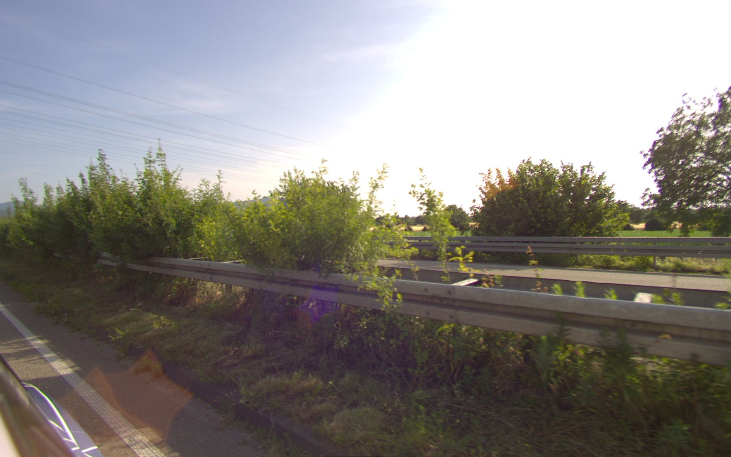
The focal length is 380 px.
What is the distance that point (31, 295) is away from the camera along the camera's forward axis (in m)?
8.87

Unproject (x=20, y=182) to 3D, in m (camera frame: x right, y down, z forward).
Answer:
(-13.34, -1.69, 14.93)

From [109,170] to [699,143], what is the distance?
3482 cm

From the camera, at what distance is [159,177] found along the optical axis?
22.7ft

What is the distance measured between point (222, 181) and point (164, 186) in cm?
123

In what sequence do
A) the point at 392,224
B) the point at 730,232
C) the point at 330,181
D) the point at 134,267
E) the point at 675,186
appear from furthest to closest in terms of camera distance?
the point at 675,186 → the point at 730,232 → the point at 134,267 → the point at 330,181 → the point at 392,224

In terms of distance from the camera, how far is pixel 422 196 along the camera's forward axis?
13.0ft

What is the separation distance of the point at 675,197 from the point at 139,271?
33.6m

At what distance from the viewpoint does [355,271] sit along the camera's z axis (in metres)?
11.0

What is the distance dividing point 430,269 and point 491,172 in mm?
13443

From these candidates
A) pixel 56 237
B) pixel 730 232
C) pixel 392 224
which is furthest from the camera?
pixel 730 232

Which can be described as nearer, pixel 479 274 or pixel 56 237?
pixel 479 274

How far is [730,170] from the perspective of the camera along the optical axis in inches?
1072

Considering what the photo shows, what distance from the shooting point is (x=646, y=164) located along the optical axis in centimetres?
3013

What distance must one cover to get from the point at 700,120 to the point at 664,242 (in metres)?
23.9

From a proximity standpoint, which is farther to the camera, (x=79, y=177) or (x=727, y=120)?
(x=727, y=120)

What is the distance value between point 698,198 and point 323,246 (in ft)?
106

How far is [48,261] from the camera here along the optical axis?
13.2 m

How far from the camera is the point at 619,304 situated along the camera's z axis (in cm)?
228

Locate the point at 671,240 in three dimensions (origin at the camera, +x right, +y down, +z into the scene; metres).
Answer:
(8.76, 0.37, 10.68)

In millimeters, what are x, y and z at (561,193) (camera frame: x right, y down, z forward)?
(7674, -1259, 14491)

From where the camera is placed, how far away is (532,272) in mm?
3362
